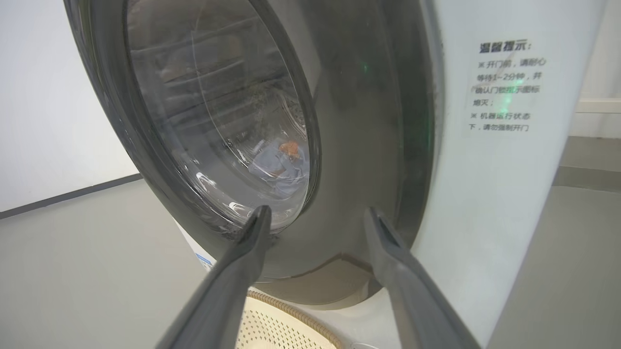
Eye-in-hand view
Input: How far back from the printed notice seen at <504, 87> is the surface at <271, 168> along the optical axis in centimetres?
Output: About 25.7 centimetres
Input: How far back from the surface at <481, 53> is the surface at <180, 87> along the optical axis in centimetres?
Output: About 22.7 centimetres
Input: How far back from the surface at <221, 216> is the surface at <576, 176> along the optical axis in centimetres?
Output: About 27.1 centimetres
